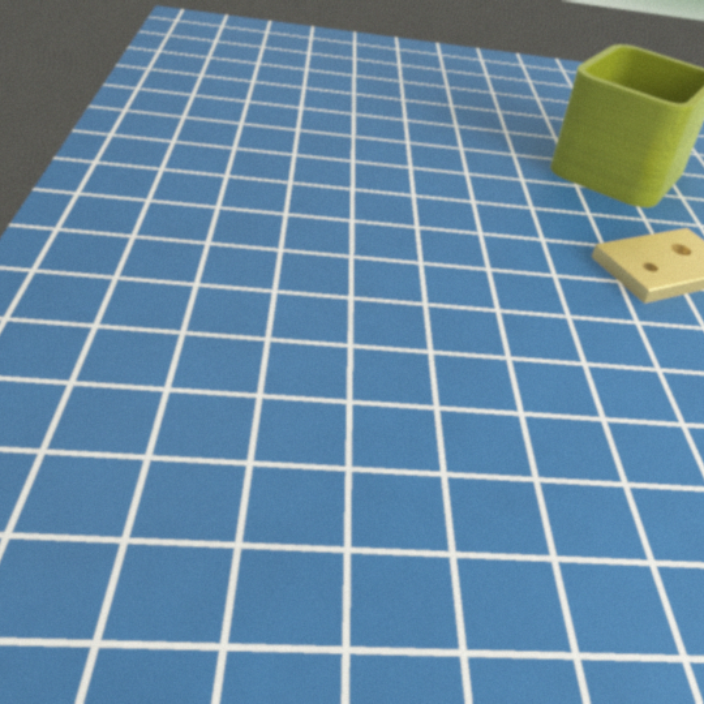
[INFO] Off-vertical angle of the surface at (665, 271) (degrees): 90 degrees
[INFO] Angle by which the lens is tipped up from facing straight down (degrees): 50 degrees
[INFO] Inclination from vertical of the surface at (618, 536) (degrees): 90 degrees
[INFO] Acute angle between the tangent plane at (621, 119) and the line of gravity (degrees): 0 degrees
